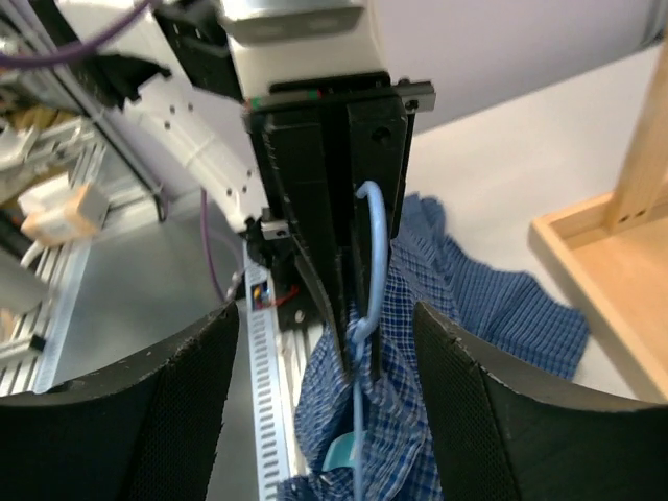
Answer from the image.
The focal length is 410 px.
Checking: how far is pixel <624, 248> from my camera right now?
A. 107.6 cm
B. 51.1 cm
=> B
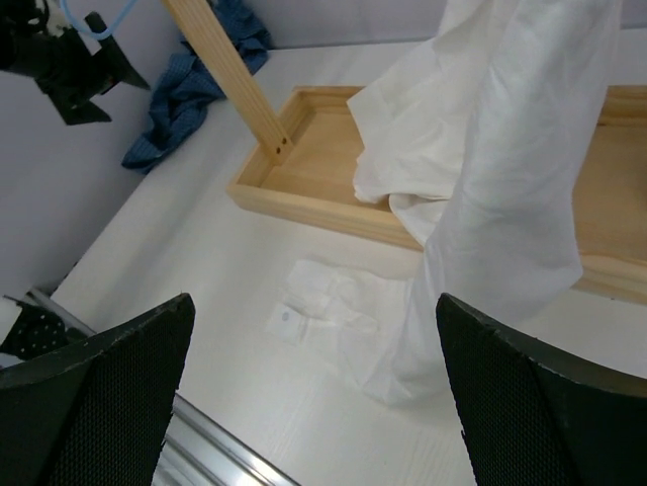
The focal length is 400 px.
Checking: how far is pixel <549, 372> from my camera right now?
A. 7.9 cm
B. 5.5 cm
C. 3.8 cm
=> A
